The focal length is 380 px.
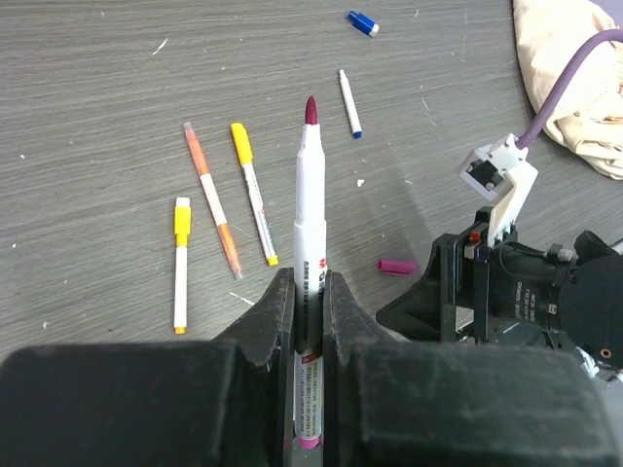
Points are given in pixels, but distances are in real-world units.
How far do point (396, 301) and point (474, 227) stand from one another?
0.298 feet

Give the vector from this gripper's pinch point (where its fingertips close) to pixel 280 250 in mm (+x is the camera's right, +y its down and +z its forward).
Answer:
(-27, -2, 218)

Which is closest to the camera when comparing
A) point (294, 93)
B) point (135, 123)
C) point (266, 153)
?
point (135, 123)

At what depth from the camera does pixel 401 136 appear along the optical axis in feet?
1.49

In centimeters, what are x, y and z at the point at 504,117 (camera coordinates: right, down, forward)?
(27.1, -16.6, 53.0)

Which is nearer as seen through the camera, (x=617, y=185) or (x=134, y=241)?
(x=134, y=241)

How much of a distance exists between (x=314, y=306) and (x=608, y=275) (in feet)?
0.54

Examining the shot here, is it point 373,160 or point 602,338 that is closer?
point 602,338

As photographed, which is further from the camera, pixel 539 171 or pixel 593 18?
pixel 593 18

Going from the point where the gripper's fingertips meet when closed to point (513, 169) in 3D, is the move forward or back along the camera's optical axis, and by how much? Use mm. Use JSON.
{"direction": "forward", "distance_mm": 115}

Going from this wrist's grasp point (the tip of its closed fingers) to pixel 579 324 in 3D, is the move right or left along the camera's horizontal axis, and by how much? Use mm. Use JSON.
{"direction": "right", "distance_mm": 148}

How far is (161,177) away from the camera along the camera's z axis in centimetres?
33.9

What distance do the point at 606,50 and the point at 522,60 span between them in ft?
0.47

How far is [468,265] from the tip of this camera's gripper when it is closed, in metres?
0.18

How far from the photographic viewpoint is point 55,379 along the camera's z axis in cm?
3.2

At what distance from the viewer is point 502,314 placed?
289 millimetres

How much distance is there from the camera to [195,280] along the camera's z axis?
0.33 metres

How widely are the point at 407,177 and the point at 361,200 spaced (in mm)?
71

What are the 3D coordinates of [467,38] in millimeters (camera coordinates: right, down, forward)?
(222, -281, 537)

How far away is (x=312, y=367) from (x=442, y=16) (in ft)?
1.85

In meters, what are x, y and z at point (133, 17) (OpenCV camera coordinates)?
(-0.170, -0.208, 0.361)

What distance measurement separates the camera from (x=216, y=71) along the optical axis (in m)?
0.38

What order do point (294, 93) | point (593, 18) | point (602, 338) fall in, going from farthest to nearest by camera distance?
point (593, 18) > point (294, 93) > point (602, 338)

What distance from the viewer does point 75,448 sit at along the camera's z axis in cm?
2.9

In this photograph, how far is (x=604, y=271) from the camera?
0.630 feet

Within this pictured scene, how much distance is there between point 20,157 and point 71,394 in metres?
0.35

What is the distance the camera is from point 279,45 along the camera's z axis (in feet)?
1.37
